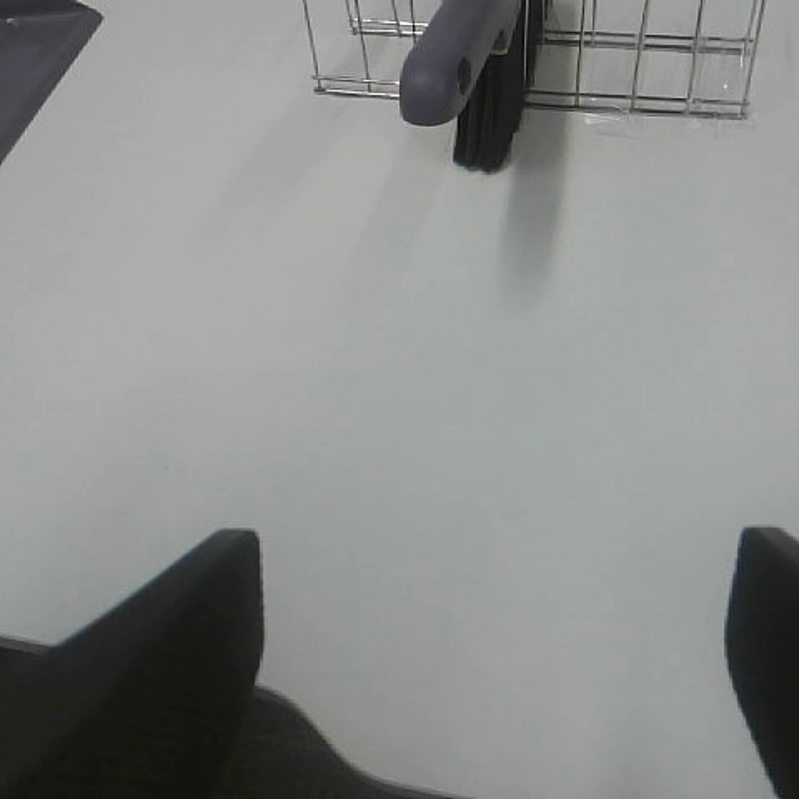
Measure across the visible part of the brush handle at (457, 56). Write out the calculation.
Physical span ≈ 2.9 cm
Endpoints: (424, 33), (478, 72)
Span in pixels = sqrt((478 - 424)^2 + (72 - 33)^2) = 67 px
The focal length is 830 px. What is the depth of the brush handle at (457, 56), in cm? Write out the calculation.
Depth = focal length * physical span / span in pixels = 830 * 2.9 / 67 = 35.9 cm
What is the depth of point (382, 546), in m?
0.37
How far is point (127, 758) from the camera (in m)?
0.08
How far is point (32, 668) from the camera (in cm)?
8.0
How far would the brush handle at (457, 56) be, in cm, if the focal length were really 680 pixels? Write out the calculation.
Depth = focal length * physical span / span in pixels = 680 * 2.9 / 67 = 29.4 cm
